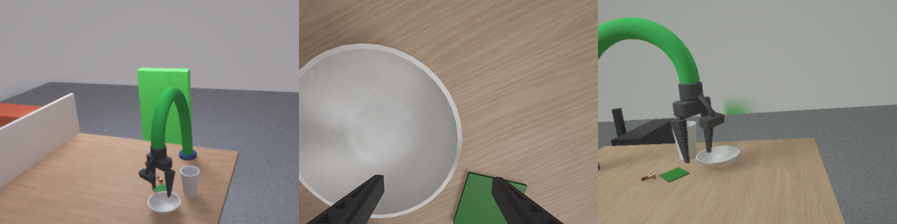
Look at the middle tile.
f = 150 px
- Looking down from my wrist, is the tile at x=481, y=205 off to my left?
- No
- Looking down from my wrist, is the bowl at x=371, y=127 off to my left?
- Yes
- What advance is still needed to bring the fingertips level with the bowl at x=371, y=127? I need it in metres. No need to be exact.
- Around 0.03 metres
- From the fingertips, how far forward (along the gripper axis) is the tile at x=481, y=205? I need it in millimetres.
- Around 36 millimetres
